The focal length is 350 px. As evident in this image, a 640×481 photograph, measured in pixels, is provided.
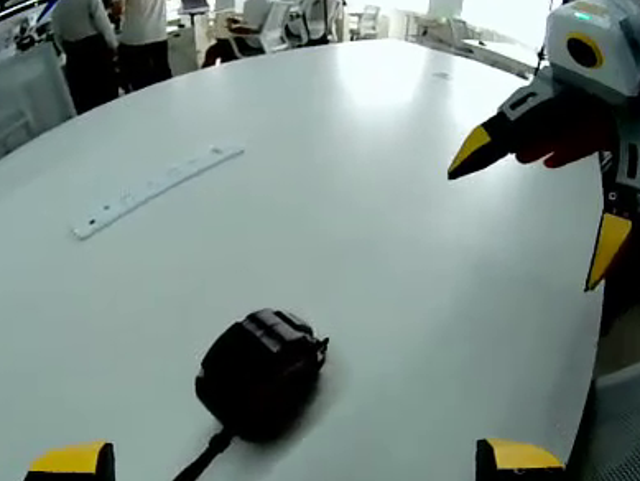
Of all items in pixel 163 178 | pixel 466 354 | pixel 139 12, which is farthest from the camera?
pixel 139 12

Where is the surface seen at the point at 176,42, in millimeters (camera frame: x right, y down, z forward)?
(-1424, -2073, 2953)

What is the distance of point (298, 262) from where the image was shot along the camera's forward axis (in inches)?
13.98

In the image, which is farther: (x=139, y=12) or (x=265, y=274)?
(x=139, y=12)

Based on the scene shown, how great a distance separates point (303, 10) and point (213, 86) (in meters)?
2.802

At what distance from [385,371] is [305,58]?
109.6 cm

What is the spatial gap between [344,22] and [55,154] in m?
3.662

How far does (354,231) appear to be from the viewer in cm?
39.7

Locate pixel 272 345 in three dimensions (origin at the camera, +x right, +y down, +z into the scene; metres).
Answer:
(-0.028, 0.060, 0.193)

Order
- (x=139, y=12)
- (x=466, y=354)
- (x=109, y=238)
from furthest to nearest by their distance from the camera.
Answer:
(x=139, y=12)
(x=109, y=238)
(x=466, y=354)

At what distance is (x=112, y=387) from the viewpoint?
23.8 centimetres

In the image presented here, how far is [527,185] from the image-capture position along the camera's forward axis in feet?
1.714

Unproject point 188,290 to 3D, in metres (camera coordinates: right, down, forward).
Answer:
(-0.129, 0.047, 0.321)

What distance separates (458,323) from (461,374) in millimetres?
55

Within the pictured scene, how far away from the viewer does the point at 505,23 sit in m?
3.241

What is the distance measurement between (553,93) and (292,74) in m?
0.820

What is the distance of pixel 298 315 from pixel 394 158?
0.332 m

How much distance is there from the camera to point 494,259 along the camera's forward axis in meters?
0.375

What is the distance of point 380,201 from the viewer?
444 millimetres

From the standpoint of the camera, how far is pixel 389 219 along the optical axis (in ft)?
1.364

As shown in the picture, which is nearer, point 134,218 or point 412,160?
point 134,218

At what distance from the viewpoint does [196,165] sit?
0.502 metres

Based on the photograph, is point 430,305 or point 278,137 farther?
point 278,137
